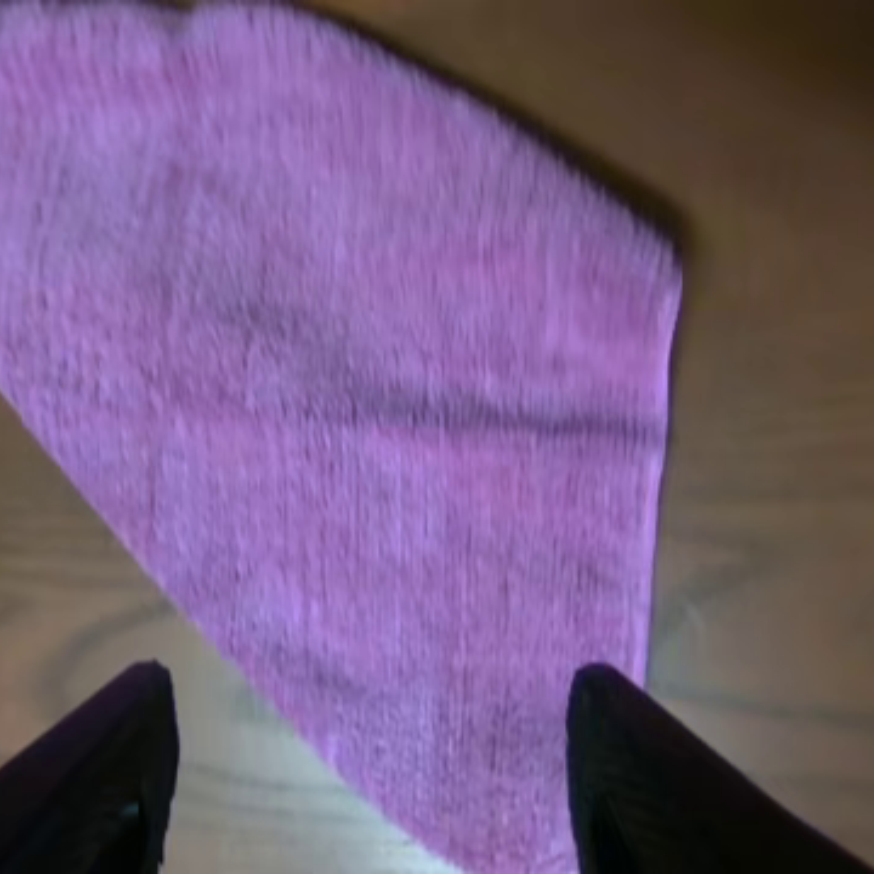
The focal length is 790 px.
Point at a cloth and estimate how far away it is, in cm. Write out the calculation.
Pixel: (309, 307)
Endpoints: (128, 550), (535, 143)
Span in the image = sqrt((535 - 128)^2 + (550 - 143)^2) = 576 px
Real span: about 20.6 cm
Depth = focal length * real span / span in the image = 790 * 20.6 / 576 = 28.3 cm
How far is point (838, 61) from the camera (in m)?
0.21
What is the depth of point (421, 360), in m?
0.26
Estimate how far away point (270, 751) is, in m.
0.29
